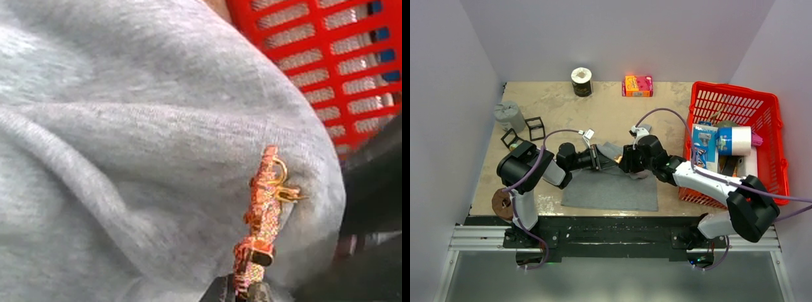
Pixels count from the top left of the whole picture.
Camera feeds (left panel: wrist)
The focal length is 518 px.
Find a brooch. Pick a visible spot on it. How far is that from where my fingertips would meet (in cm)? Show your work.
Where the fingertips would meet: at (241, 292), depth ≈ 14.8 cm
Brooch: at (265, 210), depth ≈ 13.0 cm
Forward = object depth - fingertip depth = 13.0 - 14.8 = -1.8 cm
Right of the fingertips ≈ 0.7 cm
Down from the fingertips ≈ -2.4 cm
Distance = sqrt(forward^2 + right^2 + down^2) = sqrt((-1.8)^2 + 0.7^2 + (-2.4)^2) = 3.1 cm
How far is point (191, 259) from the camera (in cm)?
16.9
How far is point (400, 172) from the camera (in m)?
0.189
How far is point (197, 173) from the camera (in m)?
0.160
